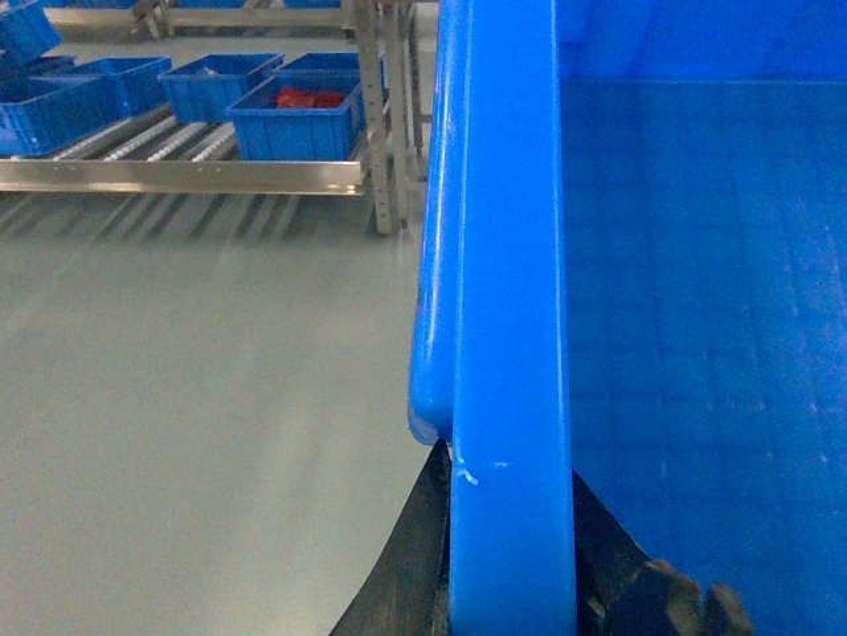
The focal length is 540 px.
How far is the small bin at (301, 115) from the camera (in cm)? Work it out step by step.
Real size ≈ 39.1 cm
Edge pixels: (229, 115), (363, 115)
Size in pixels = 363 - 229 = 134 px
Depth = focal length · real size / size in pixels = 540 · 39.1 / 134 = 157.6 cm
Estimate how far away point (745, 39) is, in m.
0.248
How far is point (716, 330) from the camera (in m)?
0.235
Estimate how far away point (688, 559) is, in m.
0.212
